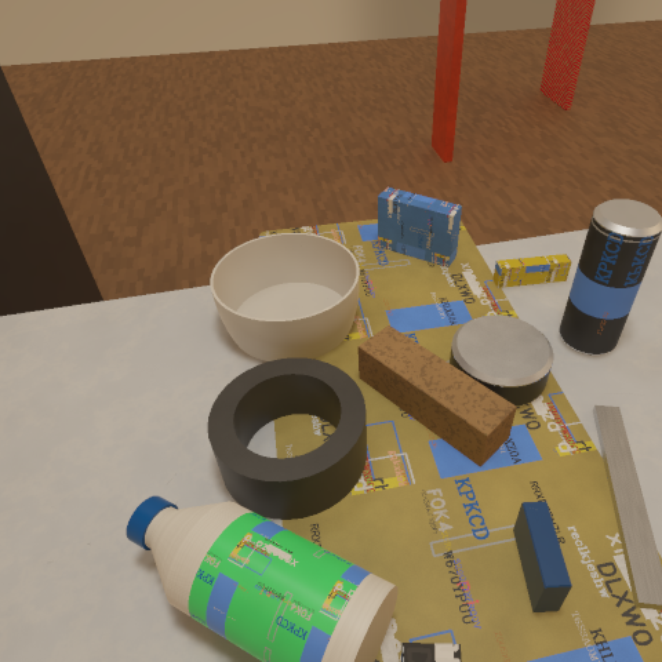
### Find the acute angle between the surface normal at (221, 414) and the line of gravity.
0°

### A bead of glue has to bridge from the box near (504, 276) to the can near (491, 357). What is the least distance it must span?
8 cm

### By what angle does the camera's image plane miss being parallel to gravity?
42°

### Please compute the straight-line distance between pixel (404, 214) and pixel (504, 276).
12 cm

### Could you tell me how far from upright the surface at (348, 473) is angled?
0°

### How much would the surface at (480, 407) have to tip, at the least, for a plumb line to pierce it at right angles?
0°

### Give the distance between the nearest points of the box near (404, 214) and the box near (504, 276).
5 cm

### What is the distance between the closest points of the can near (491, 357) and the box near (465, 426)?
1 cm

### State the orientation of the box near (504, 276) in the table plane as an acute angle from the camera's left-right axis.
5°

